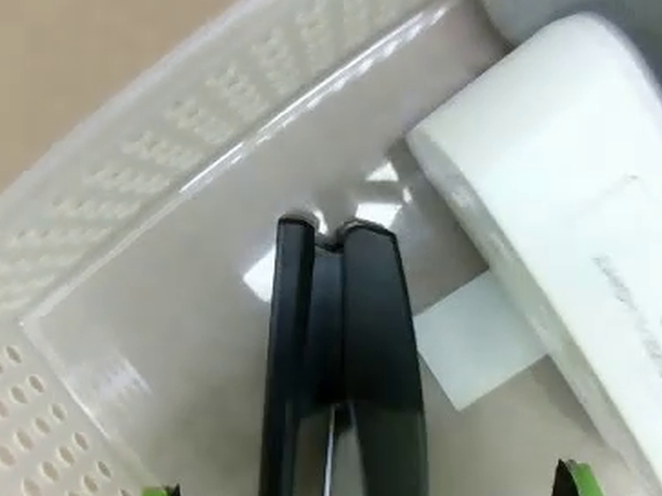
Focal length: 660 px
is the surface at [170, 453] further away than 13 cm from cam
Reply YES or NO. Answer: YES
Compute the depth of the surface at [139, 164] in camera coordinates. Tell me briefly. Answer: The camera is 16.3 cm from the surface at [139, 164].
Q: distance between the surface at [231, 446] and the surface at [408, 453]? Tell me briefly. Answer: Approximately 7.0 cm.
Depth-wise, which is further back, the surface at [195, 0] or the surface at [408, 453]? Tell me briefly. Answer: The surface at [195, 0], it's more distant.
